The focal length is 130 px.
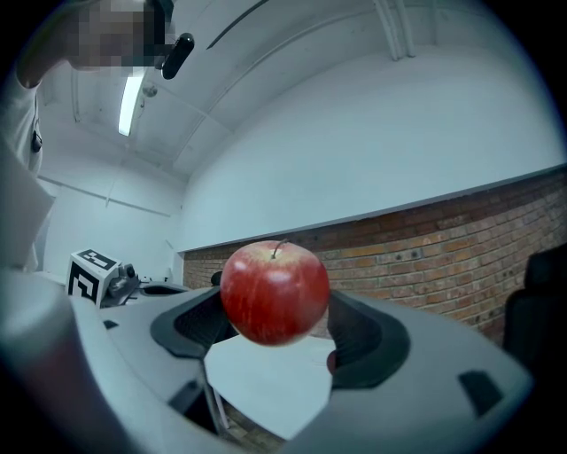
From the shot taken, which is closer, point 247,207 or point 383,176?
point 383,176

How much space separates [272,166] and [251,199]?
0.314 meters

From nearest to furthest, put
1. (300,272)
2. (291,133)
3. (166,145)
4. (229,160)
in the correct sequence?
1. (300,272)
2. (291,133)
3. (229,160)
4. (166,145)

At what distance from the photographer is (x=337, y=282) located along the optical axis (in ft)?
2.282

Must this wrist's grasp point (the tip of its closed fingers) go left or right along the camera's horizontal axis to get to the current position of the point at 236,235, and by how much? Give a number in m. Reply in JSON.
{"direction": "left", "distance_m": 0.343}

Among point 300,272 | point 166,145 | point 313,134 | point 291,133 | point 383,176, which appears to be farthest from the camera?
point 166,145

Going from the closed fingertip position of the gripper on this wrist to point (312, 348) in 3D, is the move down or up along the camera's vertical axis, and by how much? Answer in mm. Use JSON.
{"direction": "down", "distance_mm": 603}

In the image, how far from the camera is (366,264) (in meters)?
0.624

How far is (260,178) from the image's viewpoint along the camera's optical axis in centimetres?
105.4

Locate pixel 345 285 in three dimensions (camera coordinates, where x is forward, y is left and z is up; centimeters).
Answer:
(66.2, -37.1, -33.0)

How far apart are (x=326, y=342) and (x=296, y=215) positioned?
2.525 feet

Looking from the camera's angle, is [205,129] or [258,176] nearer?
[258,176]

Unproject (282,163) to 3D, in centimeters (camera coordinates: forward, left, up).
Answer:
(94.6, -2.3, 47.0)

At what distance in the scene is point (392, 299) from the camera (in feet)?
1.649

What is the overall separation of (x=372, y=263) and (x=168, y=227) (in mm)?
3040

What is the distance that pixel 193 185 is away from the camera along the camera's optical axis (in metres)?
2.215

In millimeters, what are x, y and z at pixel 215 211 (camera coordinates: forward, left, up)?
(1403, 704, 167)

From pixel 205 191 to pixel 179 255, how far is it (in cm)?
144.3

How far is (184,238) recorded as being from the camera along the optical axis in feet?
6.340

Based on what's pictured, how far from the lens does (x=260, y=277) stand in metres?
0.065

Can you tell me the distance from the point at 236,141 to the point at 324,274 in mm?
1930

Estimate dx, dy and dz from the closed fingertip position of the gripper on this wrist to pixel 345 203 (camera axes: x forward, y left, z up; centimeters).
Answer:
(52.0, -34.3, 16.8)

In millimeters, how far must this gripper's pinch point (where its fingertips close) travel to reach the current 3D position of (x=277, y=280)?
50

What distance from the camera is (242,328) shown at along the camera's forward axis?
64 mm

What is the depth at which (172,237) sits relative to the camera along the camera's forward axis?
2181 mm

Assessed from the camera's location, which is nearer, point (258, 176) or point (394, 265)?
point (394, 265)

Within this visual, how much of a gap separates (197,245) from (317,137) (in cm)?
174.4
